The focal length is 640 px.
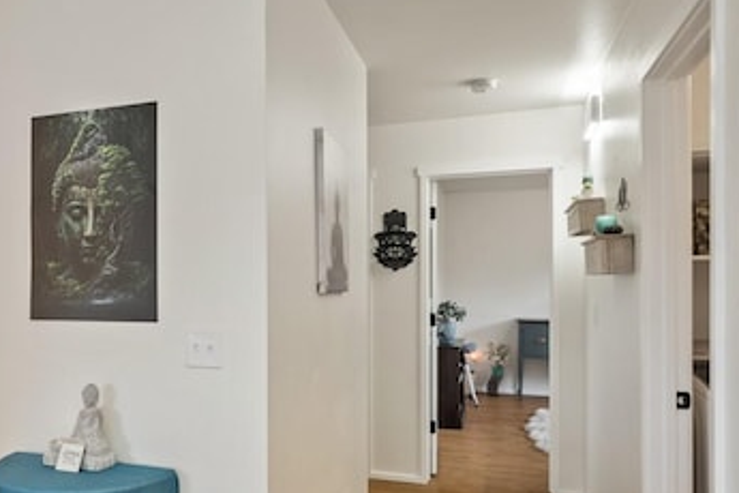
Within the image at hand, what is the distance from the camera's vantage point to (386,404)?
4.54 m

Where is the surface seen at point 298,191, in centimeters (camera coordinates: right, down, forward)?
(-25, -18, 217)

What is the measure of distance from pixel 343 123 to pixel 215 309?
1.36 metres

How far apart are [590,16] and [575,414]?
251 centimetres

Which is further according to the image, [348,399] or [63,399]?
[348,399]

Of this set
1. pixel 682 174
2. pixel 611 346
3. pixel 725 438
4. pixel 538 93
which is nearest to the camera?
pixel 725 438

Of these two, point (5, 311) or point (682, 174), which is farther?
point (682, 174)

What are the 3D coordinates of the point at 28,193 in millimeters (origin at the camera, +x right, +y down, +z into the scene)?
(-1145, -181, 1990)

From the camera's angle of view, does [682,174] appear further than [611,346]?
No

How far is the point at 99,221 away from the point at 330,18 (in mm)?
1331

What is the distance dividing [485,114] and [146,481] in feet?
11.6

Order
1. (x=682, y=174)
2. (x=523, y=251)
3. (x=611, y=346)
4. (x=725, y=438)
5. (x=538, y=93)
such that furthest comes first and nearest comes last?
(x=523, y=251) → (x=538, y=93) → (x=611, y=346) → (x=682, y=174) → (x=725, y=438)

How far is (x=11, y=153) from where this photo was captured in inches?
79.5

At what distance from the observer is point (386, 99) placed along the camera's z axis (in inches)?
159

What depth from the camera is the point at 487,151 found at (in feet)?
14.9

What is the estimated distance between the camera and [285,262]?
202cm

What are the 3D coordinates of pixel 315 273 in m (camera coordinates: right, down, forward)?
(-0.21, 0.10, 2.35)

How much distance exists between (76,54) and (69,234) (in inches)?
23.2

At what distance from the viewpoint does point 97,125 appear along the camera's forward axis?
1941 millimetres

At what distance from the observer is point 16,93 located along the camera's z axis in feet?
6.66

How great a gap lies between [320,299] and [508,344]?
242 inches

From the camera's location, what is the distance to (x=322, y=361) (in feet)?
7.98

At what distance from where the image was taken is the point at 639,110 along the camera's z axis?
2.71 m
